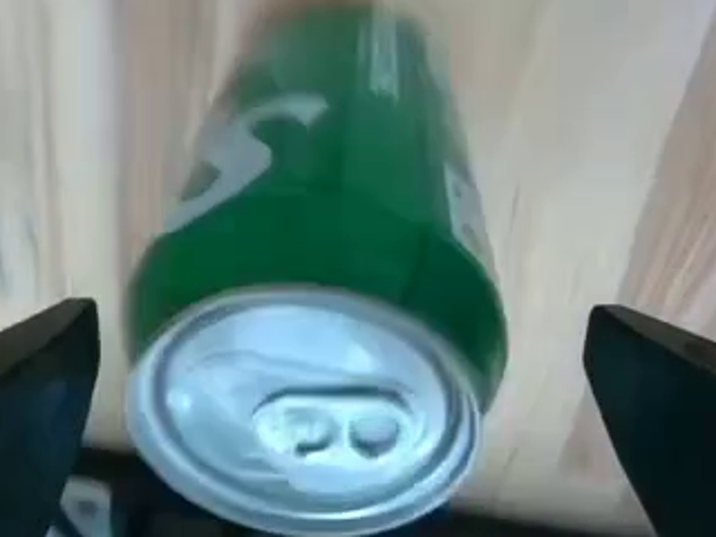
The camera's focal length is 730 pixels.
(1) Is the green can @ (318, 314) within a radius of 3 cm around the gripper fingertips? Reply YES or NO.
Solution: YES
